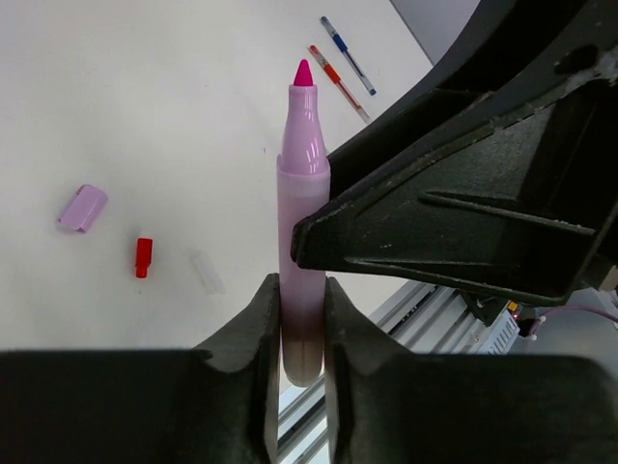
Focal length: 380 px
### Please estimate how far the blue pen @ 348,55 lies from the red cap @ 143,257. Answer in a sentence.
My estimate is 46.0 centimetres.

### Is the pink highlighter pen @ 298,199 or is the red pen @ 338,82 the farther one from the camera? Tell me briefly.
The red pen.

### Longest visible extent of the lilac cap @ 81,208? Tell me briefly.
Probably 4.4 centimetres.

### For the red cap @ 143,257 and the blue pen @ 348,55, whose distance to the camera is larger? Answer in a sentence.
The blue pen is further.

